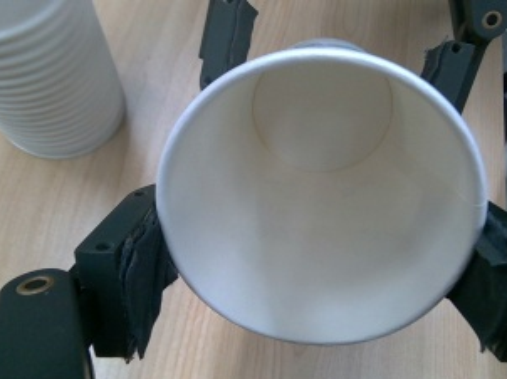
1. Judging by the image, how wide do you think the cup is, in metres? Roughly is fine. Tell me briefly.
That'd be about 0.07 m.
